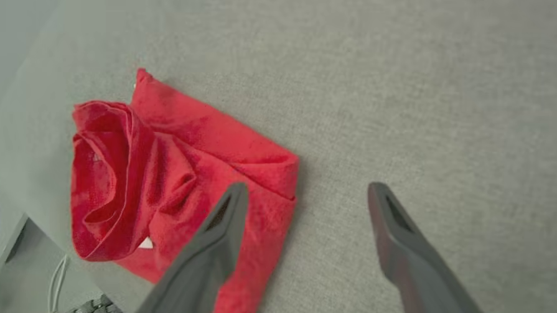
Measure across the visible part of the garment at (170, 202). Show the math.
True size: about 15.0 cm
Edge pixels: (132, 271), (221, 112)
Size in pixels = sqrt((221 - 132)^2 + (271 - 112)^2) = 182 px
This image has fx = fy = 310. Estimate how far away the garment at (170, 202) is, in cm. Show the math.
Distance from the camera = focal length * true size / size in pixels = 310 * 15.0 / 182 = 25.5 cm
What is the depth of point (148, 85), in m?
0.283
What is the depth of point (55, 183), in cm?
36.7
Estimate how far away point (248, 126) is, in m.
0.251
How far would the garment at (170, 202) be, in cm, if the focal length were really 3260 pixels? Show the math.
Distance from the camera = focal length * true size / size in pixels = 3260 * 15.0 / 182 = 268.7 cm
